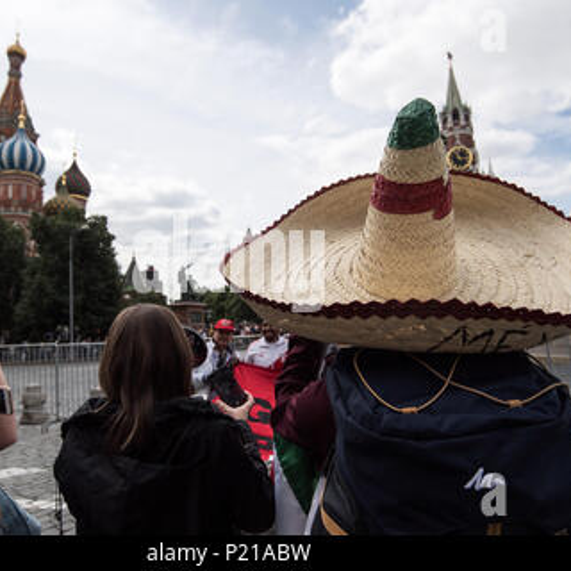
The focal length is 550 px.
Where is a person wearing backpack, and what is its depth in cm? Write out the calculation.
Position in the image: (439, 341)
Endpoints: (397, 116), (493, 530)
Size in pixels = √((493 - 397)² + (530 - 116)²) = 425 px
Real size ≈ 101.8 cm
Depth = focal length · real size / size in pixels = 550 · 101.8 / 425 = 131.7 cm
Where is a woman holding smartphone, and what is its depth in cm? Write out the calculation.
Position in the image: (159, 443)
Endpoints: (109, 331), (206, 534)
Size in pixels = √((206 - 109)² + (534 - 331)²) = 225 px
Real size ≈ 56.6 cm
Depth = focal length · real size / size in pixels = 550 · 56.6 / 225 = 138.4 cm
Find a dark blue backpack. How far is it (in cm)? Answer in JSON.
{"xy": [452, 448], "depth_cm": 120.9}
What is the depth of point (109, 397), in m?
1.48
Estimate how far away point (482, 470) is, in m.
1.21
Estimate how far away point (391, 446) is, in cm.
123.2
